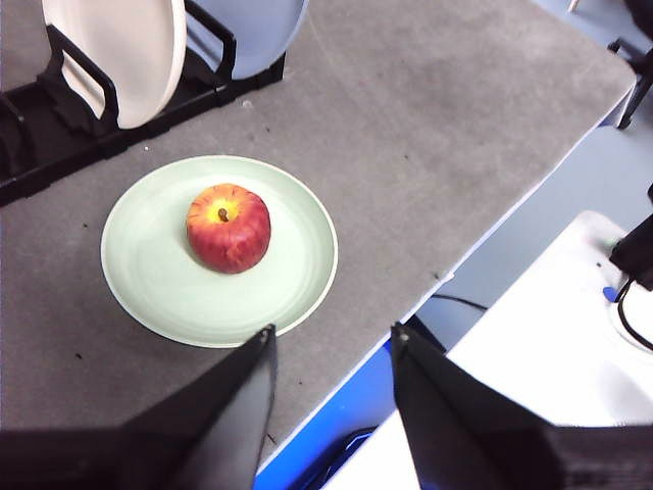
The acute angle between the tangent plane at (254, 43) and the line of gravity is 42 deg.
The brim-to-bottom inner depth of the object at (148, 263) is 2.1 cm.
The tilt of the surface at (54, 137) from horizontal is 3 deg.
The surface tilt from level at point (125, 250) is 45 deg.
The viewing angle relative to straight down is 34 deg.
